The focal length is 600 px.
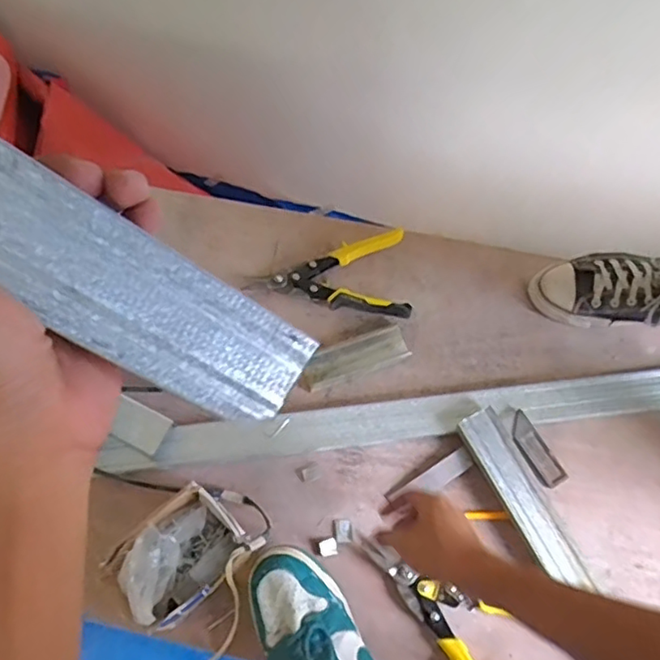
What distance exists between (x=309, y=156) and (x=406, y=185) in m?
0.273

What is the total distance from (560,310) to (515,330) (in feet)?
0.216

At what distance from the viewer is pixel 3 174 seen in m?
0.206

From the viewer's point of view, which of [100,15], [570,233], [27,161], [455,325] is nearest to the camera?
[27,161]

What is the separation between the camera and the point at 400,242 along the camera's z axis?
0.875m

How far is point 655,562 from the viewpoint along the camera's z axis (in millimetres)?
705

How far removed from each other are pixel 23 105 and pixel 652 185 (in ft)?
4.925

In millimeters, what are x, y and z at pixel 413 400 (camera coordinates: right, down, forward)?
(108, 91, 771)

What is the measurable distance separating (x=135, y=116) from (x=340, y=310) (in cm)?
114.2

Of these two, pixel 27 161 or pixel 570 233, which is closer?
pixel 27 161

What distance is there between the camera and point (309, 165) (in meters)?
1.595

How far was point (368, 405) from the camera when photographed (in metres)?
0.768

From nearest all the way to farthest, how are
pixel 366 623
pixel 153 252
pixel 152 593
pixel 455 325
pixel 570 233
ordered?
pixel 153 252
pixel 152 593
pixel 366 623
pixel 455 325
pixel 570 233

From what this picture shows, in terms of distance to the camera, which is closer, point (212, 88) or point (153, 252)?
point (153, 252)

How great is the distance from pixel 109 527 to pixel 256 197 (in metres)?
1.163

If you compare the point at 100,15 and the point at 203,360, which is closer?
the point at 203,360

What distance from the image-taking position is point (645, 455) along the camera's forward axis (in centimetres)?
75.4

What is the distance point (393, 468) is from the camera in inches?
29.90

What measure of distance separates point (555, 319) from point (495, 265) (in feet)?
0.369

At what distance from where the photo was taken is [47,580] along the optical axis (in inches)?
8.32

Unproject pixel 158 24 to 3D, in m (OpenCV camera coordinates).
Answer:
(-0.399, -0.710, 1.385)

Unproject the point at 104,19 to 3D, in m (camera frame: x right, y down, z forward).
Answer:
(-0.534, -0.733, 1.407)

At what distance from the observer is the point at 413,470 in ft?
2.493
